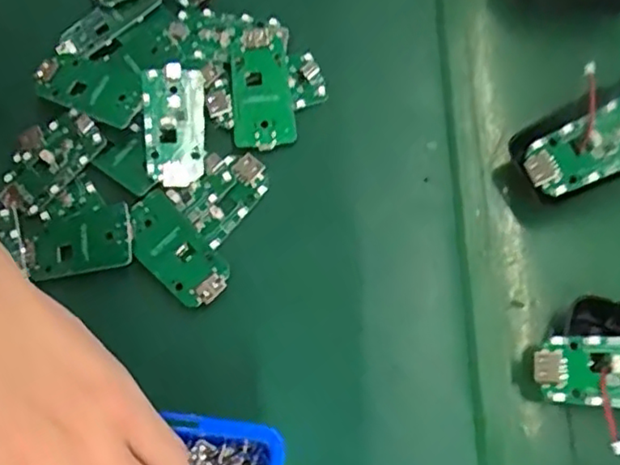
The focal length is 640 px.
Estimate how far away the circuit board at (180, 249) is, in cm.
32.0
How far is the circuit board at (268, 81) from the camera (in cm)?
34.0
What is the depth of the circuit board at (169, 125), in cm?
33.5
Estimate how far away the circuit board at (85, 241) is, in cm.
32.5
